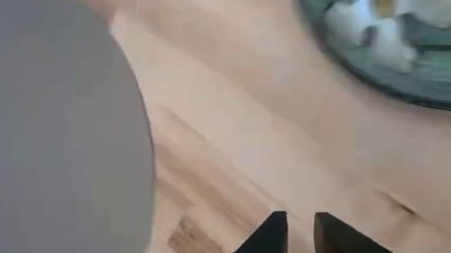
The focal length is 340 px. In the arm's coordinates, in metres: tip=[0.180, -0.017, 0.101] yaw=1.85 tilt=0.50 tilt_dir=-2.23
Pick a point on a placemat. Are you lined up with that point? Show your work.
Placemat: pixel (37, 139)
Spot straight below the gripper: (343, 206)
Error right in the image ≈ -0.259 m
Error up in the image ≈ 0.052 m
Image right, in the arm's axes = (cos(yaw), sin(yaw)) = (cos(1.85), sin(1.85)) = (-0.276, 0.961)
Image up, in the arm's axes = (-sin(yaw), cos(yaw)) = (-0.961, -0.276)
Move = error right × image right + error up × image up = -0.259 × (-0.276, 0.961) + 0.052 × (-0.961, -0.276) = (0.022, -0.263) m
Goal = tip + move = (0.180, -0.017) + (0.022, -0.263) = (0.202, -0.280) m
Distance to move = √(0.022² + (-0.263)²) = 0.264 m
Lined up (within 0.02 m)? 0.264 ≥ 0.02, so no
